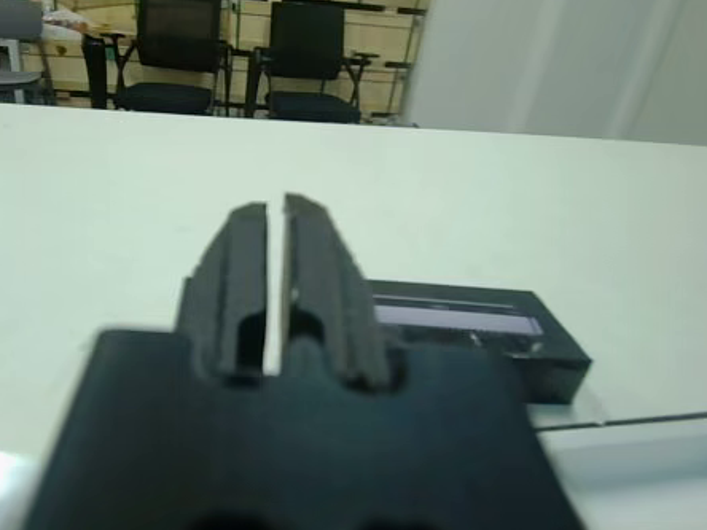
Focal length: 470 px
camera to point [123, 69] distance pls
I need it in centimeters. ~226 cm
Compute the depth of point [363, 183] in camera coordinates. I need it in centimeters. ~44 cm
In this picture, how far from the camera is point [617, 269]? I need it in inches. ~14 in
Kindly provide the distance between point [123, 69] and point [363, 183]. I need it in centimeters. ~238 cm
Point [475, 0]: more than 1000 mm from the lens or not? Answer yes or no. yes
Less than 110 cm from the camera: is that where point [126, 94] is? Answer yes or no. no
